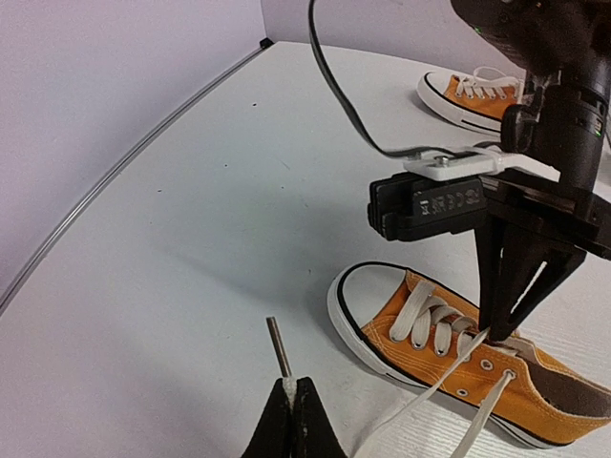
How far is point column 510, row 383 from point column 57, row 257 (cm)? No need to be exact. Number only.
49
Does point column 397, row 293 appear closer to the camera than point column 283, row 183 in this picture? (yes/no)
yes
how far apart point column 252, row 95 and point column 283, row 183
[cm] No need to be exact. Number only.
22
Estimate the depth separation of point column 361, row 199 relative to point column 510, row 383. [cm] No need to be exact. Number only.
19
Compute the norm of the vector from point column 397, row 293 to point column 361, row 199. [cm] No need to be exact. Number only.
14
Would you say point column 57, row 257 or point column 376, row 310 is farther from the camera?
point column 57, row 257
